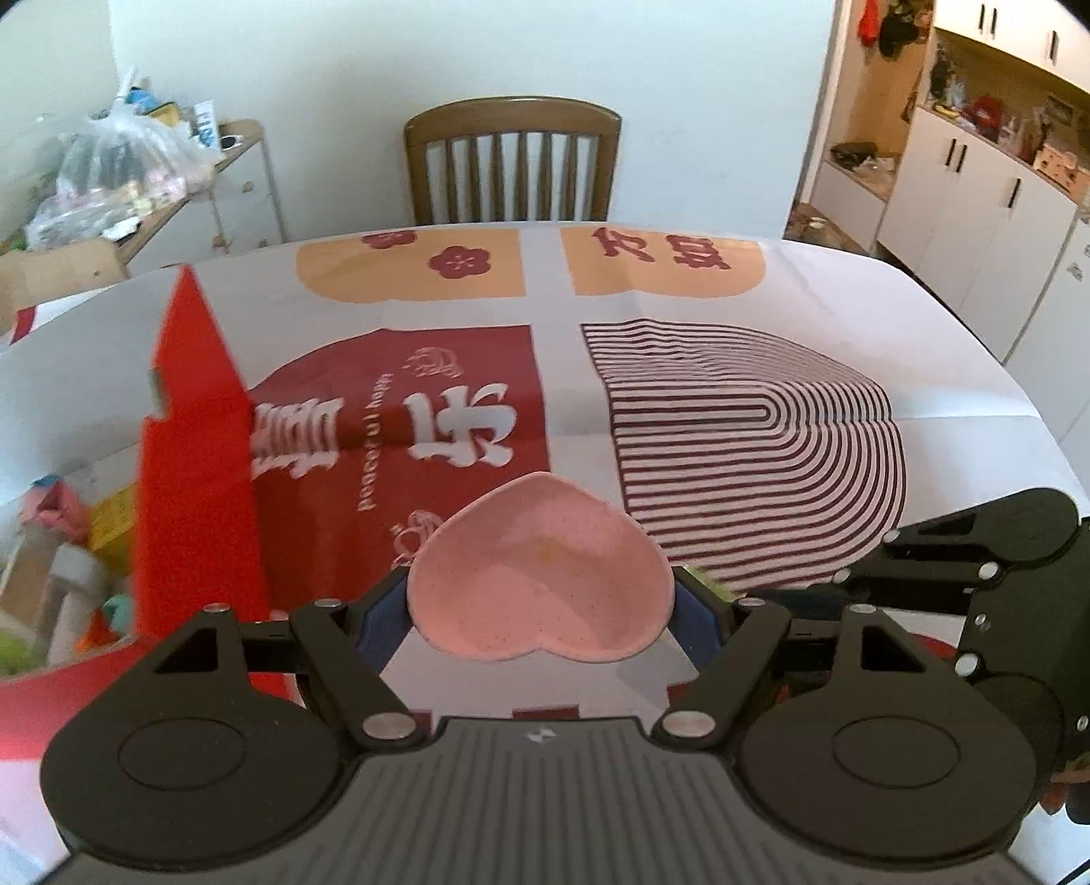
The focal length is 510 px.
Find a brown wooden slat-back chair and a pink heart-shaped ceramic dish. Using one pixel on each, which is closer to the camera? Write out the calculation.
Brown wooden slat-back chair: at (513, 161), depth ≈ 96.7 cm
Pink heart-shaped ceramic dish: at (539, 593), depth ≈ 14.3 cm
Depths: 14.3 < 96.7
Answer: pink heart-shaped ceramic dish
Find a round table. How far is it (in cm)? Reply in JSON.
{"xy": [920, 320], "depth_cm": 41.1}
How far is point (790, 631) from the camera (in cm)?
8.9
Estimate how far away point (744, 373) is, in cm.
31.6
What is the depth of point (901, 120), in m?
1.684
